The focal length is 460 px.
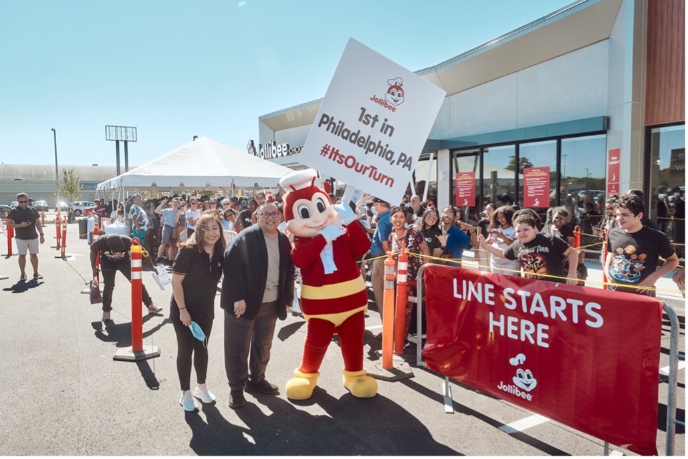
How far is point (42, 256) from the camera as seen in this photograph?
44.6ft

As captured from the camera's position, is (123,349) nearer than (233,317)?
No

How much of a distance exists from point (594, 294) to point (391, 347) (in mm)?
2251

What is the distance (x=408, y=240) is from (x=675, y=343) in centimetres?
311

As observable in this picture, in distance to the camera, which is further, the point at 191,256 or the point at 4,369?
the point at 4,369

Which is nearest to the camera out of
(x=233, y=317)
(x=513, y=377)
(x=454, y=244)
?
(x=513, y=377)

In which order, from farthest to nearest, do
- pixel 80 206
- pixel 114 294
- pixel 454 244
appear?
pixel 80 206 > pixel 114 294 > pixel 454 244

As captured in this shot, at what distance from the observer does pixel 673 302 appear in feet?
23.1

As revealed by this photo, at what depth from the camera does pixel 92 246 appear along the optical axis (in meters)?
6.42

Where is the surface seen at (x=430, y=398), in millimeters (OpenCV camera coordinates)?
(762, 1484, 4062)

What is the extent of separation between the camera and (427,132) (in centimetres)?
413

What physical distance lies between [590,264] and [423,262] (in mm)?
7545

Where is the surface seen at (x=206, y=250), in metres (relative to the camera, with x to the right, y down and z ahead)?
(-1.18, 0.18, 3.99)

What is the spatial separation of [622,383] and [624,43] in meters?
9.78

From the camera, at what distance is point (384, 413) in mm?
3803

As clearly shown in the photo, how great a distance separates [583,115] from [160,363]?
10.8 meters

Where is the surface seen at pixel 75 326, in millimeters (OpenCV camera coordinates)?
(-3632, 1313, 6273)

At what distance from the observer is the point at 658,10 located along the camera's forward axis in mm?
9805

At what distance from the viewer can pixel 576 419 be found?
305 cm

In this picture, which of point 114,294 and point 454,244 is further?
point 114,294

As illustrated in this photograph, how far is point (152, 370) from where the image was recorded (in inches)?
186

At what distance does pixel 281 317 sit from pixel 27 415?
7.04ft

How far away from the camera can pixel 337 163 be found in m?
4.07
